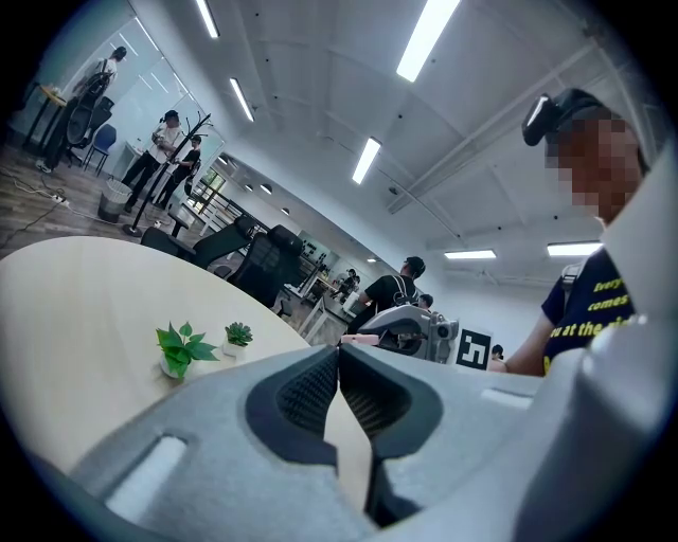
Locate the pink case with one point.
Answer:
(360, 340)

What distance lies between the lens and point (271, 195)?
177.21 inches

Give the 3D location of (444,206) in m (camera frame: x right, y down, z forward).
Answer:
(2.182, -1.233, 2.824)

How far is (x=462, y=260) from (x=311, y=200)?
4270mm

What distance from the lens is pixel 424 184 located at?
268.0 cm

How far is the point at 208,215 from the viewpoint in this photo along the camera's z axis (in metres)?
3.83

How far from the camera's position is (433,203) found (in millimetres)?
2931

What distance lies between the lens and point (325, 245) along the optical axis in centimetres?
471.3

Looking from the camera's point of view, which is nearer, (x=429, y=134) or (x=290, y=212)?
(x=429, y=134)

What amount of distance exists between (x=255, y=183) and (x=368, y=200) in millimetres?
3533

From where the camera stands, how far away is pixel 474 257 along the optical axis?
2.43m

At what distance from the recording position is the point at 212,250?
3.875 ft

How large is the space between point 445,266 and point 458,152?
3.57m

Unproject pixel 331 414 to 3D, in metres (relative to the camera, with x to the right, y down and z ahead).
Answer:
(-0.022, 0.464, 0.396)

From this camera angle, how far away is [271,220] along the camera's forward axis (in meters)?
4.60

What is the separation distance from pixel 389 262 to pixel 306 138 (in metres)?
4.11

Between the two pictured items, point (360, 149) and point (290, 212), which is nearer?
point (360, 149)

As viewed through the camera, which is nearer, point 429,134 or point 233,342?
point 233,342
